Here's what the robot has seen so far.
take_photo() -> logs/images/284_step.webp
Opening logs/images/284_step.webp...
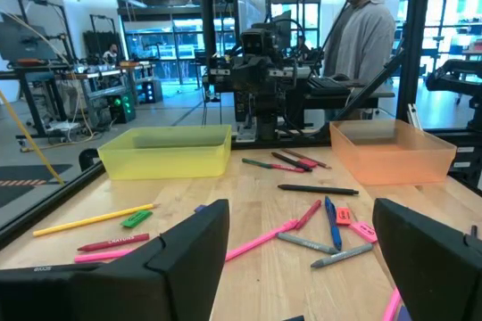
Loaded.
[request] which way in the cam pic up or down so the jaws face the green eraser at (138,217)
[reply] Down
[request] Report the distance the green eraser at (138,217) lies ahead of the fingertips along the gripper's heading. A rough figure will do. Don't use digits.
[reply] Two hundred ninety-five millimetres
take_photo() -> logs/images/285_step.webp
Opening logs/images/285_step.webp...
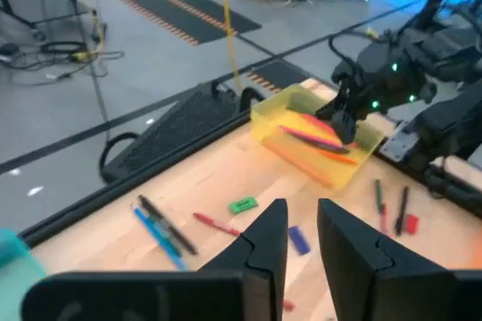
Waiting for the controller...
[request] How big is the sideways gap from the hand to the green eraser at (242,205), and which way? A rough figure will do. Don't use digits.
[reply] Left: seventy-three millimetres
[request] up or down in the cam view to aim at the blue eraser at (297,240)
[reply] Down
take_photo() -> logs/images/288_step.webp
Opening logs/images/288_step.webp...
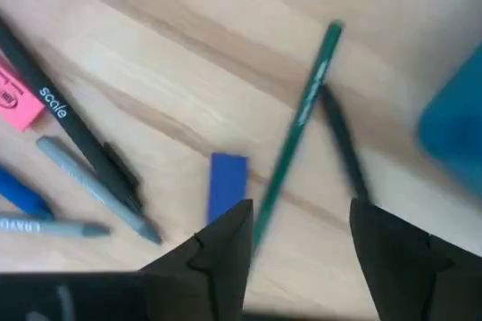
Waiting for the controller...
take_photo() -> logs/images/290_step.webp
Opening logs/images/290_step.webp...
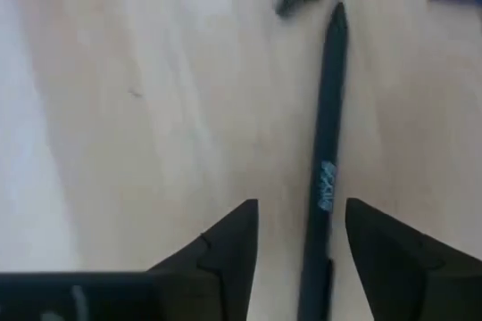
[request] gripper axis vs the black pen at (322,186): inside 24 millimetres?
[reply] Yes
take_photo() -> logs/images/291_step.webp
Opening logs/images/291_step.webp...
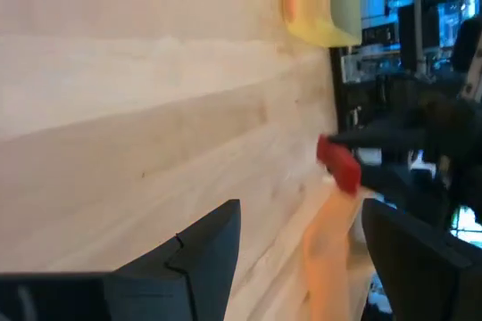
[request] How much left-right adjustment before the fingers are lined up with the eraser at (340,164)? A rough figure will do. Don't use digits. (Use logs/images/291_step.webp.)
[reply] Right: twenty-six millimetres
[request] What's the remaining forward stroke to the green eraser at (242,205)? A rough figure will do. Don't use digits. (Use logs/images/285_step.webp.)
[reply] Three hundred fifty-six millimetres
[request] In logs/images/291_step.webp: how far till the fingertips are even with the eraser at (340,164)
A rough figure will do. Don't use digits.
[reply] Sixty-one millimetres
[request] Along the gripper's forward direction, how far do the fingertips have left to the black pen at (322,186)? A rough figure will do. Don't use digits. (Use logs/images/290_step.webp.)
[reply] Ten millimetres
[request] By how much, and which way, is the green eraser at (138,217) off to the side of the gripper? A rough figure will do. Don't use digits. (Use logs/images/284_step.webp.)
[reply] Left: two hundred twenty-six millimetres
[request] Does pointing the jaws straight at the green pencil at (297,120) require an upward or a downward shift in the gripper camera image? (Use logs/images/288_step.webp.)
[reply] Up
